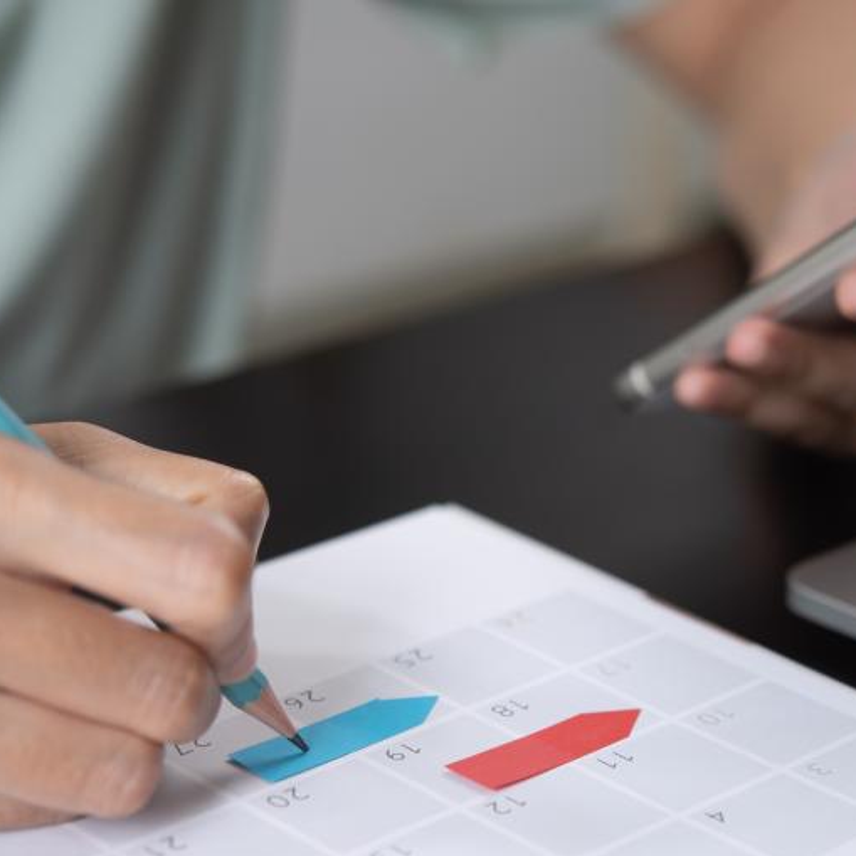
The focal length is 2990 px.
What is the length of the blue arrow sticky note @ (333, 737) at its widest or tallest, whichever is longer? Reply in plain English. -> Tip to tip, the blue arrow sticky note @ (333, 737) measures about 1.6 in.
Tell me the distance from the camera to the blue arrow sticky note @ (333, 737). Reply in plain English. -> The blue arrow sticky note @ (333, 737) has a depth from the camera of 22.4 in.
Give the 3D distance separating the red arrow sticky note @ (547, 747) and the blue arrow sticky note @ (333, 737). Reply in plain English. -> Straight-line distance, the red arrow sticky note @ (547, 747) to the blue arrow sticky note @ (333, 737): 1.6 in.
